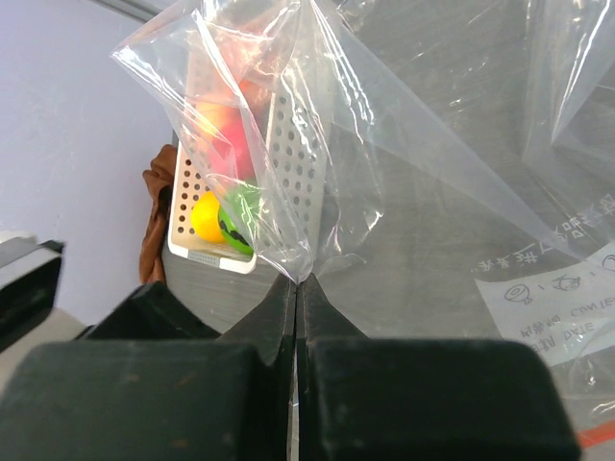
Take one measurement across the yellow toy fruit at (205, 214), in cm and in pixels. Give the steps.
Physical size ≈ 5.9 cm
Opposite edges: (203, 195), (209, 242)
Apparent size = √((209 - 203)² + (242 - 195)²) = 47 px
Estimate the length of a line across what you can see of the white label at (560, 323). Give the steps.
Physical size ≈ 5.4 cm
Opposite edges: (547, 272), (570, 358)
Apparent size = √((570 - 547)² + (358 - 272)²) = 89 px
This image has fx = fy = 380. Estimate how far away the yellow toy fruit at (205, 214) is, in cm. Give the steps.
Depth = focal length × physical size / apparent size = 380 × 5.9 / 47 = 47.7 cm
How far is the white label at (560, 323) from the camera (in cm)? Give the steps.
Depth = focal length × physical size / apparent size = 380 × 5.4 / 89 = 23.1 cm
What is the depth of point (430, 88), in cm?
31.1
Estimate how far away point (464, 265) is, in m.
0.282
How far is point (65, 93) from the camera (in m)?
0.661
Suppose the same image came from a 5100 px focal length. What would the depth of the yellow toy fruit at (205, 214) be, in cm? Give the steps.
Depth = focal length × physical size / apparent size = 5100 × 5.9 / 47 = 640.2 cm
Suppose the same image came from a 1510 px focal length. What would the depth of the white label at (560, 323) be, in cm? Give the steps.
Depth = focal length × physical size / apparent size = 1510 × 5.4 / 89 = 91.6 cm
